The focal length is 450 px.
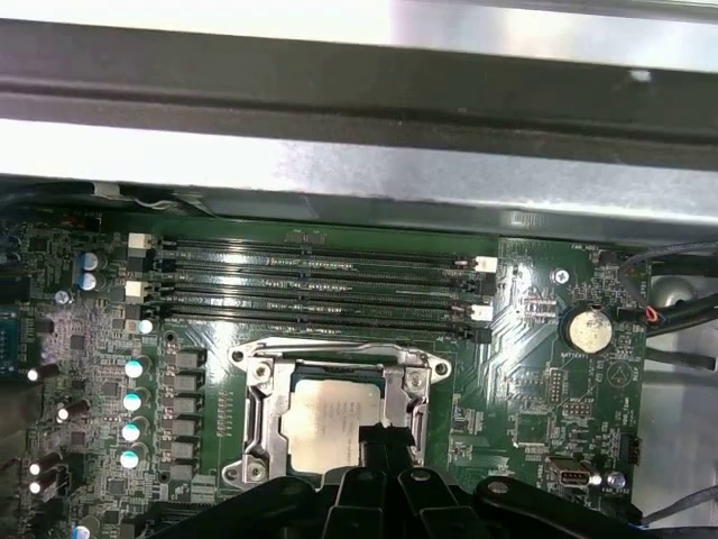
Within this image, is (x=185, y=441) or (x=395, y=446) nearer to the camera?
(x=395, y=446)

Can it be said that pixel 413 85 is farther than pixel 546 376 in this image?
No

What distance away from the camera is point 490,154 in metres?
0.056

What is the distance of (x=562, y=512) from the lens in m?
0.098

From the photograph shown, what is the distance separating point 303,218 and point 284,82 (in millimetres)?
150

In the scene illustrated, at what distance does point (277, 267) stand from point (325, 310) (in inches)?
1.17

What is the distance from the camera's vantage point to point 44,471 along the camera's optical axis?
0.655 feet

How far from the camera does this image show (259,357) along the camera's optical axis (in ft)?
0.669

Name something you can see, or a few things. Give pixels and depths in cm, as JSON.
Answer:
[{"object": "green motherboard", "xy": [539, 383], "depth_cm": 21.0}, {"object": "coin battery", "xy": [586, 329], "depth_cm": 20.3}, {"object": "cpu", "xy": [327, 421], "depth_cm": 20.1}]

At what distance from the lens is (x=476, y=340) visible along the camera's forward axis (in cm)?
19.5

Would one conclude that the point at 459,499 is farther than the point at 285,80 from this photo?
Yes

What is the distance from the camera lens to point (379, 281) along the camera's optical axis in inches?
8.10

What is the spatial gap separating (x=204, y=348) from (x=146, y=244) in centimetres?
5.5

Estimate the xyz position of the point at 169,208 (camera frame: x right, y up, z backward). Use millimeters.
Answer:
(-86, 30, -202)

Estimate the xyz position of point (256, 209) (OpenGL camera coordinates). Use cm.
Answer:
(-4.6, 2.9, -19.9)

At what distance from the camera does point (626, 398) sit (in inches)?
8.30

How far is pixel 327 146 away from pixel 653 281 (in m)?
0.232

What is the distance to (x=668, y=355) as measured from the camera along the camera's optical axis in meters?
0.226
